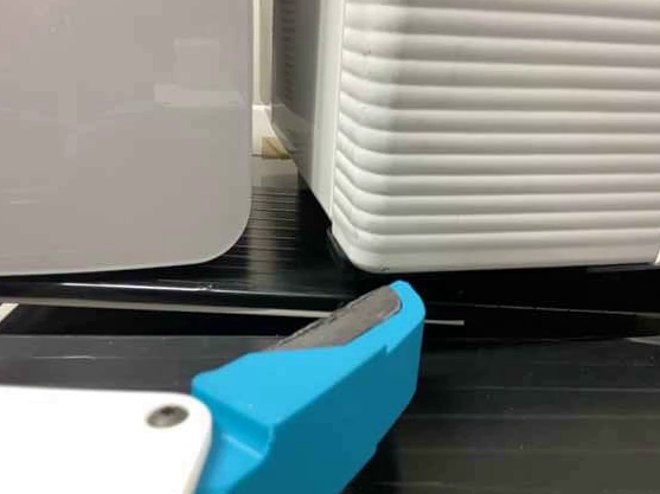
What's the distance from my viewpoint to the point at (563, 325)? In mm, please.
=> Close to 302 mm.
Checking: how far is the point at (203, 18) from my camera right now? In mm, please.
=> That's 237 mm.
Can you tell how far the point at (83, 224) is from the camera? In mm, please.
=> About 273 mm from the camera.
I need the depth offset of the point at (525, 228) relative to the point at (403, 106), please. In mm, please.
=> 36 mm behind.
What depth would a depth sensor at the camera report for the point at (302, 409)? In mm, please.
=> The camera is 86 mm from the point at (302, 409).
Distance, the point at (7, 448) to the point at (525, 228)? In mm, please.
=> ~235 mm
